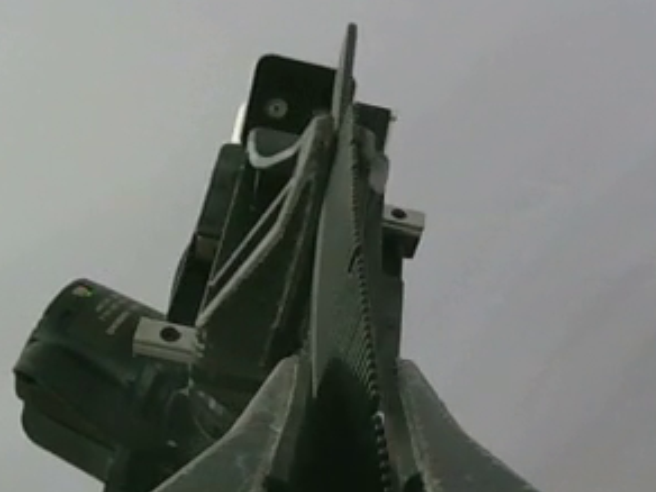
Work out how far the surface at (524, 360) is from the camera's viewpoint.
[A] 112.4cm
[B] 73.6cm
B

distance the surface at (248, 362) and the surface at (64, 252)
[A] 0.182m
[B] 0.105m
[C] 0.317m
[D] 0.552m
D

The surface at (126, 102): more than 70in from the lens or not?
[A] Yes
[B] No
B

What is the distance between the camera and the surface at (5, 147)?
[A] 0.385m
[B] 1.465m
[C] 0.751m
C

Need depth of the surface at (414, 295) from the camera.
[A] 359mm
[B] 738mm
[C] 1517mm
B

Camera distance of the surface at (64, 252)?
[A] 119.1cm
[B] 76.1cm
B

